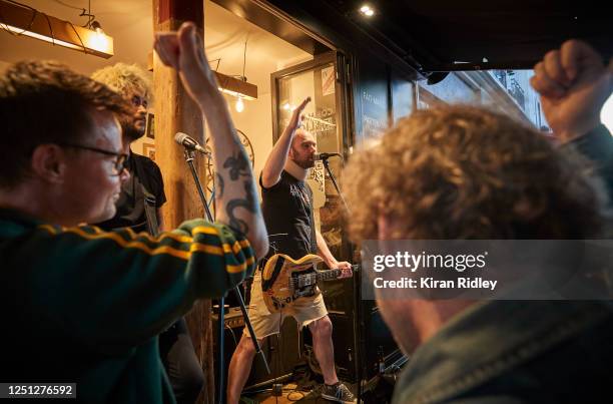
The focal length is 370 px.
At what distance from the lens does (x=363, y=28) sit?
350 cm

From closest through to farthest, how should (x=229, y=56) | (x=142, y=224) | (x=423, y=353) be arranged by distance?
(x=423, y=353)
(x=142, y=224)
(x=229, y=56)

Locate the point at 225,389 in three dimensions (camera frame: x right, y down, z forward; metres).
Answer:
(-0.61, 1.43, 2.84)

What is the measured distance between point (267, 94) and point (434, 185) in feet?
16.1

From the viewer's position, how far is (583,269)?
1.77ft

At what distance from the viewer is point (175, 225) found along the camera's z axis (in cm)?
211

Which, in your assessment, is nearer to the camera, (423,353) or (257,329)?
(423,353)

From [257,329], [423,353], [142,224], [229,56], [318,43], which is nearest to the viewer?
[423,353]

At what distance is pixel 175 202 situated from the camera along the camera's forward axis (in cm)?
211

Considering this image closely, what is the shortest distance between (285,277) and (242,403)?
1104 millimetres

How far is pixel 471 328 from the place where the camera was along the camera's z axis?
0.42m

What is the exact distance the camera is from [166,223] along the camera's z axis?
2121 millimetres

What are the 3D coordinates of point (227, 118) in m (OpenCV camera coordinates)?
(-0.18, -0.19, 0.86)

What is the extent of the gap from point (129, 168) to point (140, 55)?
277cm

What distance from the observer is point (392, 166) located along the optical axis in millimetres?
546

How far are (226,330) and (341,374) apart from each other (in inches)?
42.9

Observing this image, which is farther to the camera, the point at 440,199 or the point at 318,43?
the point at 318,43

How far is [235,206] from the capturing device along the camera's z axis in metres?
0.85

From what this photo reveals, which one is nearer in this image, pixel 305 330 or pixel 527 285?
pixel 527 285

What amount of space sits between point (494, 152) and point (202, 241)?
0.53 metres

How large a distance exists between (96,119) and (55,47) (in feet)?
11.5

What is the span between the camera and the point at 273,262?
8.32 ft

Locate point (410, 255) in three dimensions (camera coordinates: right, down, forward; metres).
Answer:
(0.15, 0.08, 0.55)
